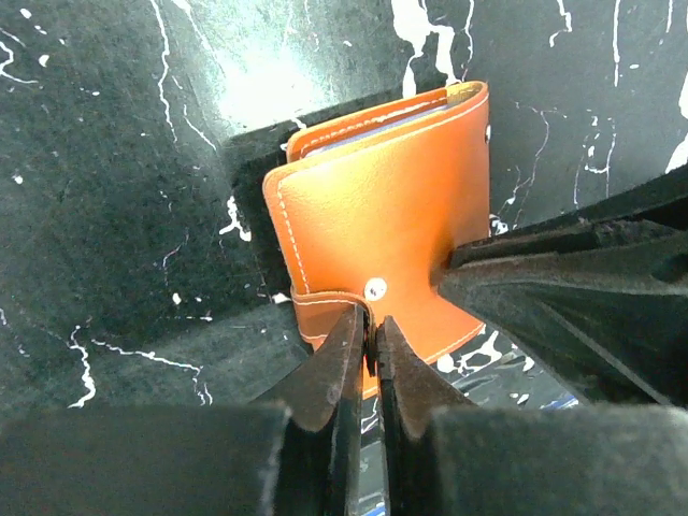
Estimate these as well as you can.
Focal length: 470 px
I want the one farther from the camera, the round snap at (375, 288) or the spot at (664, 363).
A. the round snap at (375, 288)
B. the spot at (664, 363)
-> A.
How far apart are the round snap at (375, 288) and the spot at (223, 338) in real space, point to point?
A. 0.06 m
B. 0.03 m
-> A.
How far off is the spot at (54, 281) from whoever took this picture?
A. 0.13 m
B. 0.07 m
C. 0.10 m
-> A.
Say whether the spot at (561, 106) is located less than 0.1 m from the camera that shot this.
A. Yes
B. No
-> B.
whats closer to the camera the spot at (429, 326) or the spot at (75, 360)
A. the spot at (75, 360)
B. the spot at (429, 326)
-> A.
Estimate the camera's range to the spot at (13, 329).
A. 0.14 m
B. 0.22 m
C. 0.36 m
-> A.
